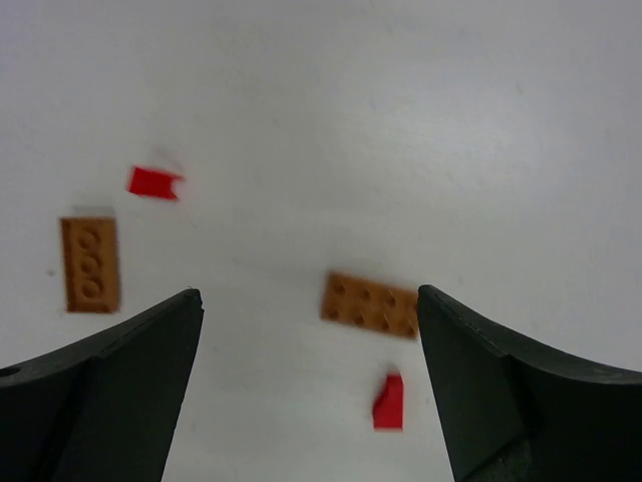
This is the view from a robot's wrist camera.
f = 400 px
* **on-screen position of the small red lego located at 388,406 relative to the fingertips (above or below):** below
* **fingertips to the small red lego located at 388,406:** 5.7 in
